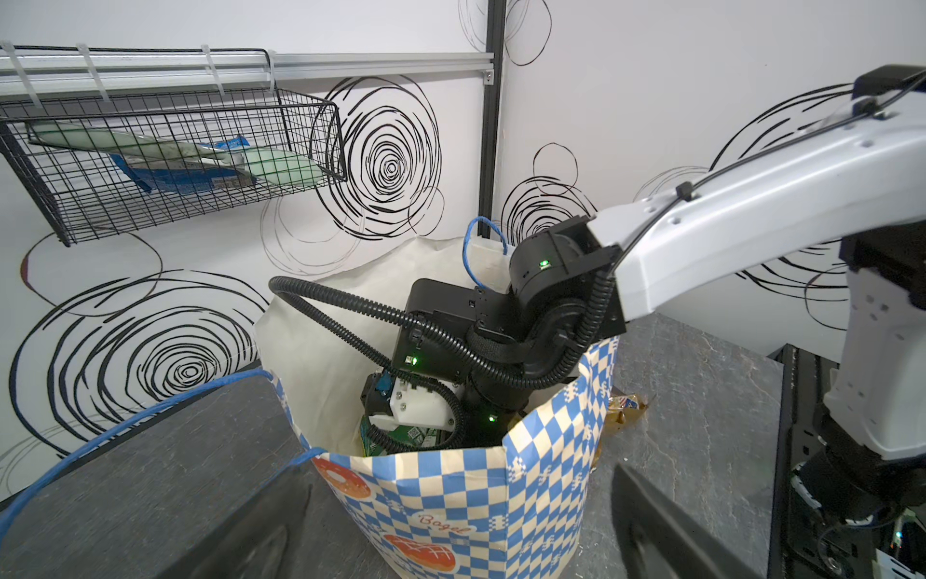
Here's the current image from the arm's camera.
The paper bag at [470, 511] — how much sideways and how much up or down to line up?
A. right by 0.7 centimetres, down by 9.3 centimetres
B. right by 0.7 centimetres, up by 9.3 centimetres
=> A. right by 0.7 centimetres, down by 9.3 centimetres
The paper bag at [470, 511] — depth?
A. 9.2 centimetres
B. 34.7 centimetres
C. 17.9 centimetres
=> C. 17.9 centimetres
